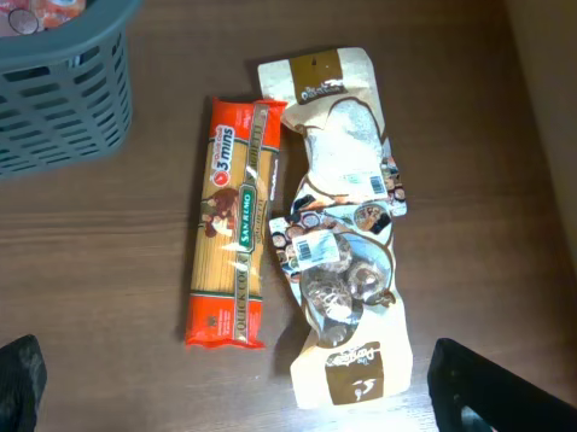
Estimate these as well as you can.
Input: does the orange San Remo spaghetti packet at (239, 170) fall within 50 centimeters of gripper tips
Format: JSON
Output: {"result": true}
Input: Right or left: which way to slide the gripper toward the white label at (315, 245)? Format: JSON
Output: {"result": "right"}
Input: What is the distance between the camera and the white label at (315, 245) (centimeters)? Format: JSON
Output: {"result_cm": 46.5}
